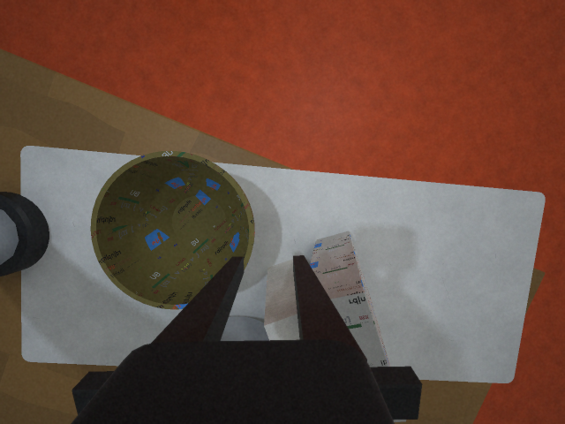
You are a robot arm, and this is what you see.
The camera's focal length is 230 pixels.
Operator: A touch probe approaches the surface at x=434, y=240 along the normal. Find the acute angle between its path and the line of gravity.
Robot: 0°.
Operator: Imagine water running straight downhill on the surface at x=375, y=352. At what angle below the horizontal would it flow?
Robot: 16°.
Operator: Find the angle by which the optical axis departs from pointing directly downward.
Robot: 5°.
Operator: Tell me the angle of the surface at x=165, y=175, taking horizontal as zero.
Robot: 63°.
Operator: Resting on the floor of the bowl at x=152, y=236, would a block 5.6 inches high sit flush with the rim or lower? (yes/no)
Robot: No.
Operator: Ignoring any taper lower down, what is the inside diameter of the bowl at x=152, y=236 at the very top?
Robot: 4.9 inches.
